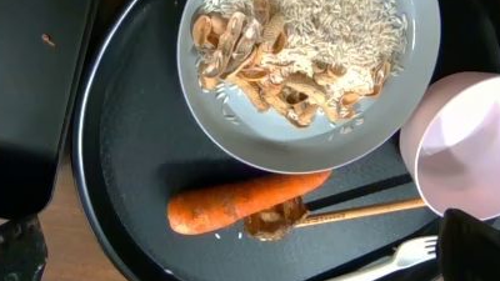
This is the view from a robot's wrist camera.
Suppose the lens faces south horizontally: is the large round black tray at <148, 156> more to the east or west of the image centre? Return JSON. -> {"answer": "east"}
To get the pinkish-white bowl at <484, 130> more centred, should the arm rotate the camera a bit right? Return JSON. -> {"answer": "yes"}
